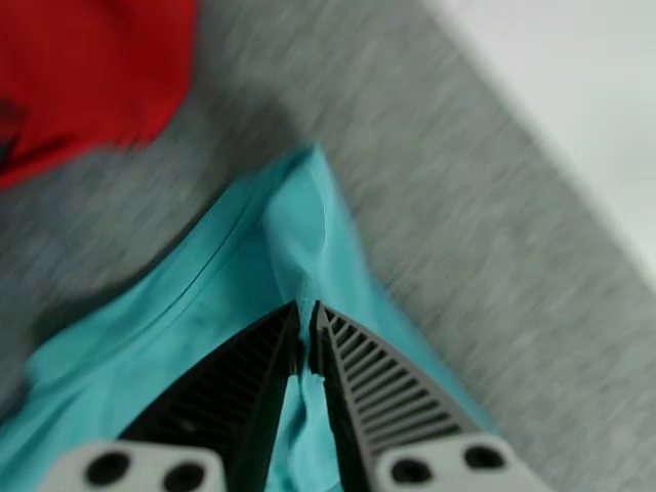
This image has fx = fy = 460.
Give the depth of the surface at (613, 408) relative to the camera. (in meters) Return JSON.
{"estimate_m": 0.288}
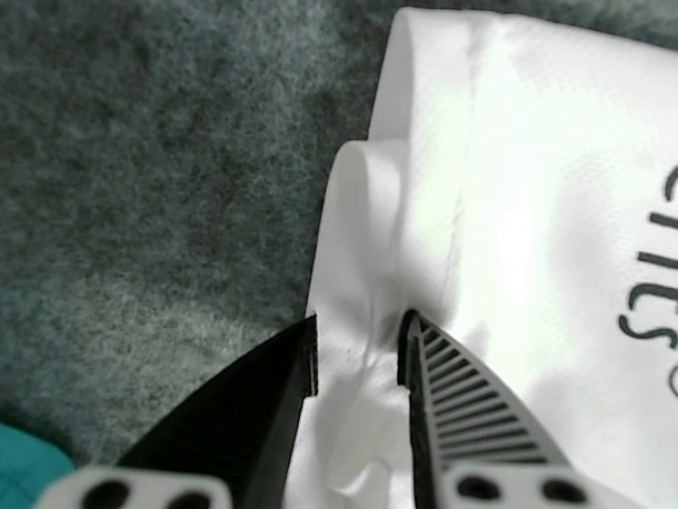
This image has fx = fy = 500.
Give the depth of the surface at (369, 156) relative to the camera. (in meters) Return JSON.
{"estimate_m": 0.117}
